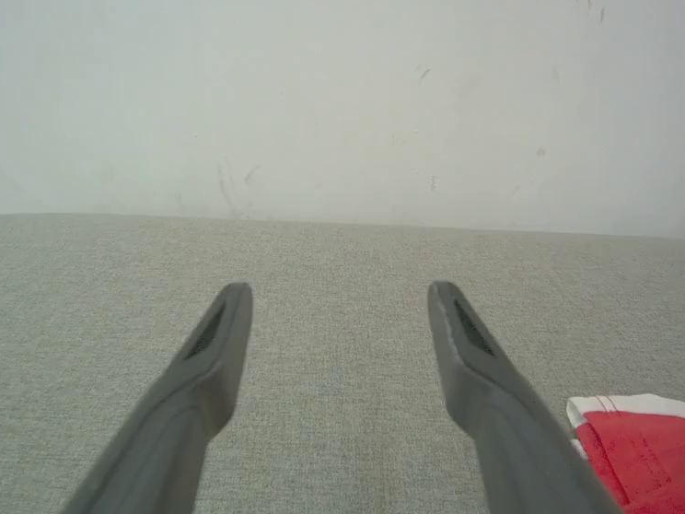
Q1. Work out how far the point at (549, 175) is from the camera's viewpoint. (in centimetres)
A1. around 55.8 centimetres

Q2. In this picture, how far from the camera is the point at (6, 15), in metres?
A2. around 0.479 metres

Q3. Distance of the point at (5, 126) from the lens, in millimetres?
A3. around 549 millimetres

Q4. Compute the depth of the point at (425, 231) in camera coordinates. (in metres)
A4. around 0.426 metres

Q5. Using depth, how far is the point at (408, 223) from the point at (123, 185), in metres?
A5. around 0.370 metres

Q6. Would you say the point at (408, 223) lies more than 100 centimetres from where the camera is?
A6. no

